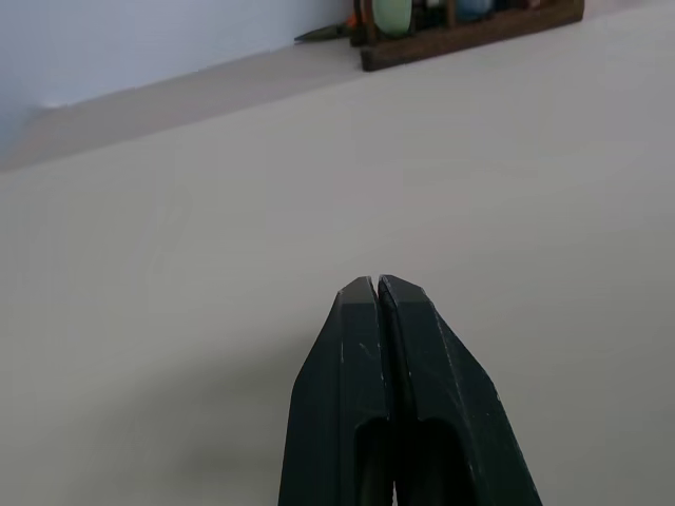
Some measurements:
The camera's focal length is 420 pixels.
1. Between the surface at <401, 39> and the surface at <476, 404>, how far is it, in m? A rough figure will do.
0.41
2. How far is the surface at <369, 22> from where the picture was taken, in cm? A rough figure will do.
40
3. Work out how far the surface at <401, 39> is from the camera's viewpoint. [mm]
399
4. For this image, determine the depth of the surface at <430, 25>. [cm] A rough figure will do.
41
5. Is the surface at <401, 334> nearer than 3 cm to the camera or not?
no
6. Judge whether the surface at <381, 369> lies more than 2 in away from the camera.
yes
